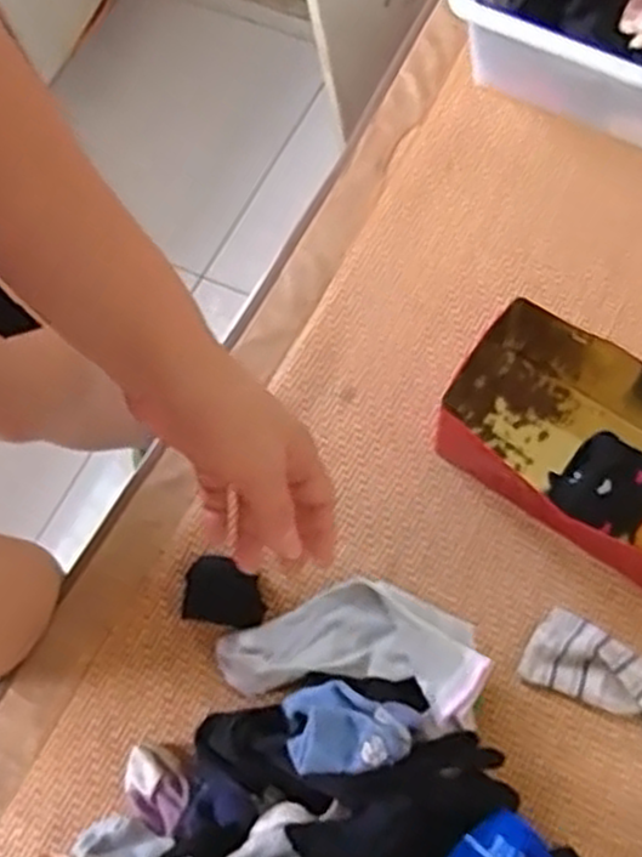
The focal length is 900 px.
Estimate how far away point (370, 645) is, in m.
0.665
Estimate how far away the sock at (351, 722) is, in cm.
63.8
